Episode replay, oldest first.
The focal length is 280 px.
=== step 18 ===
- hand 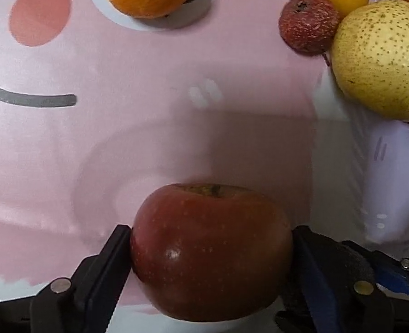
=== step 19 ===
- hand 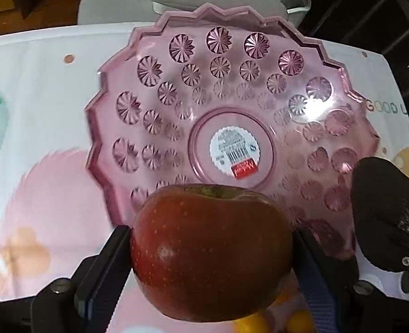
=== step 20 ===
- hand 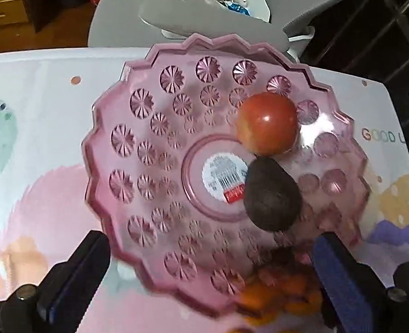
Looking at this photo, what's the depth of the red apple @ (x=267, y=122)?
25.6 cm.
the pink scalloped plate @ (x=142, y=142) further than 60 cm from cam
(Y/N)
N.
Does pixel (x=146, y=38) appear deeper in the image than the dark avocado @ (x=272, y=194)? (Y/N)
Y.
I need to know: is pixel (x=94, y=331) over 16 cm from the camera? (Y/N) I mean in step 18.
N.
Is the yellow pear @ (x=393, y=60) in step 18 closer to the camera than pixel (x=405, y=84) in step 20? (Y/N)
Y.
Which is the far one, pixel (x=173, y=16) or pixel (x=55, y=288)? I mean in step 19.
Pixel (x=173, y=16).
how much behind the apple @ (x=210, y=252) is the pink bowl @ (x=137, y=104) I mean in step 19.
16.0 cm.
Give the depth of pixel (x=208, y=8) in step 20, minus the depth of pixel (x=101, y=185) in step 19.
17.2 cm.
